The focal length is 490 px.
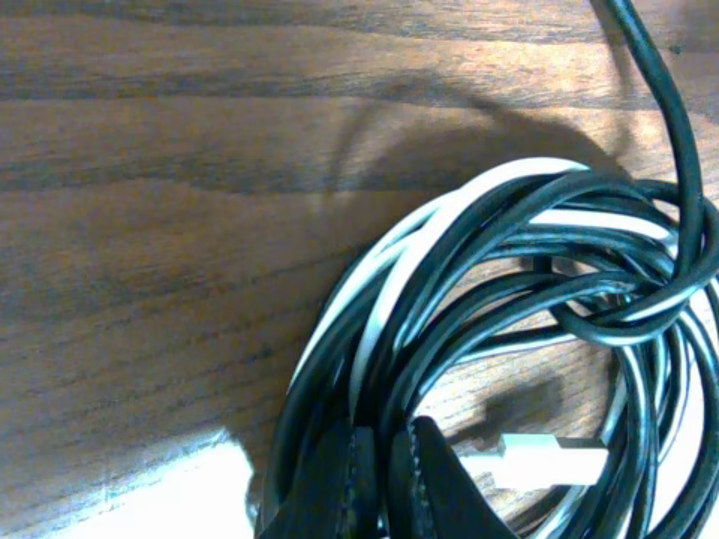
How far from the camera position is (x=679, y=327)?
0.119 m

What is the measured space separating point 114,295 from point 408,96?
0.067m

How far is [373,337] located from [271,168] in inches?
1.46

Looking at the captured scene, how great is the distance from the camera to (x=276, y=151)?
91 mm

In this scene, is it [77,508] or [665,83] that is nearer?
[77,508]

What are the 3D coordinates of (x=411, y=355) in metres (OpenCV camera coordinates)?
(0.010, 0.017, 0.093)

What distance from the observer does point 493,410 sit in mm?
124

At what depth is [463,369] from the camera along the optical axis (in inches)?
4.64

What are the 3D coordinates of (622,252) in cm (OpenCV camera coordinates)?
(6.1, -0.4, 11.0)

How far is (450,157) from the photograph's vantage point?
104mm

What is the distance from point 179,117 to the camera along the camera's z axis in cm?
8.4

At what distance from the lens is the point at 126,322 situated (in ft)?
0.286

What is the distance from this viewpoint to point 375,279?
0.095 m

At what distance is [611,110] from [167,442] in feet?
0.414

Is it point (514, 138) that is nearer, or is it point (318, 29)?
point (318, 29)

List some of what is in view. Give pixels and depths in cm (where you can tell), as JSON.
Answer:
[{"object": "cables", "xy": [539, 225]}, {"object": "white cable", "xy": [373, 324]}, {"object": "white plug", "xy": [541, 448], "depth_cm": 11.9}]

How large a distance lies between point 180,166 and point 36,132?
21mm
